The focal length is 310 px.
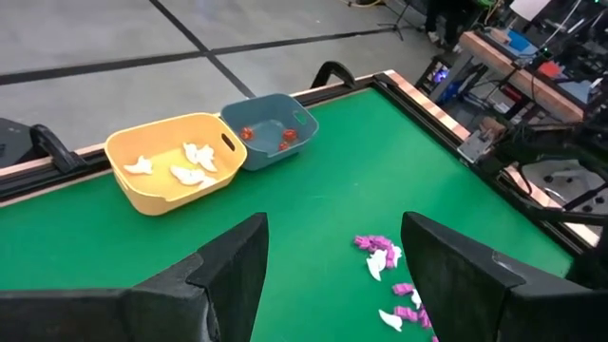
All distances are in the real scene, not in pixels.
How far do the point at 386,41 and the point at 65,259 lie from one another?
11.251ft

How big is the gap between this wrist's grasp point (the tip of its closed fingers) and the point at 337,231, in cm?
37.1

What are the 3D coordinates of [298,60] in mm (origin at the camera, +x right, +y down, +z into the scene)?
(-62, -800, 2185)

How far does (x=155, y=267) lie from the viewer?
336 mm

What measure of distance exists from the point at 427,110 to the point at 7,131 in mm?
974

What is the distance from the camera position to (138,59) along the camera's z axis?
62.54 inches

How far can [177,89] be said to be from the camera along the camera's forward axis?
1.551m

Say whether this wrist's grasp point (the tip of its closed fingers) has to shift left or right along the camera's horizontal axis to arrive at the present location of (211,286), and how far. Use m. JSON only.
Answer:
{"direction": "left", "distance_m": 0.028}

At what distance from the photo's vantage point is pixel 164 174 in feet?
1.319

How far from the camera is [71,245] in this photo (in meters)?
0.317

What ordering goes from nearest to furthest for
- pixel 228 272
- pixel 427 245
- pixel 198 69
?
1. pixel 228 272
2. pixel 427 245
3. pixel 198 69

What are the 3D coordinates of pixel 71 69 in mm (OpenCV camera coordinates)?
(-1065, -465, 1375)

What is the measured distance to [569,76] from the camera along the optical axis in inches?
51.41

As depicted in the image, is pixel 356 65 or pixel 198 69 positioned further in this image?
pixel 356 65

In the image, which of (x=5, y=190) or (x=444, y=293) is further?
(x=5, y=190)

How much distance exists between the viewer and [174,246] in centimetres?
36.0

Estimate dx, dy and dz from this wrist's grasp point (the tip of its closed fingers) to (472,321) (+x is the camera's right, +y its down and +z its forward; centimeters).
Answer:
(2.7, 1.4, -4.1)

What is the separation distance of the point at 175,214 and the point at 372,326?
11.37 inches

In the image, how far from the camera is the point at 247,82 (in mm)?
1760

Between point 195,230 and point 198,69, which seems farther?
point 198,69

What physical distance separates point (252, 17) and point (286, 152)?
90.20 inches

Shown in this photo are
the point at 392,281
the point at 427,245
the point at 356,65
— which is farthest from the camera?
the point at 356,65

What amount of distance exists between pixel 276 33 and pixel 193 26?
0.644m

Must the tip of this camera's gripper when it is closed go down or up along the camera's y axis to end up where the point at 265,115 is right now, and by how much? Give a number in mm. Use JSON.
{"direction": "up", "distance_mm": 120}

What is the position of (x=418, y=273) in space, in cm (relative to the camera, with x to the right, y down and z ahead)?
(3.4, 3.0, 9.3)

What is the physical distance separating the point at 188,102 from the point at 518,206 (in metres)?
1.424

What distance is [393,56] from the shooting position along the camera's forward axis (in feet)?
9.829
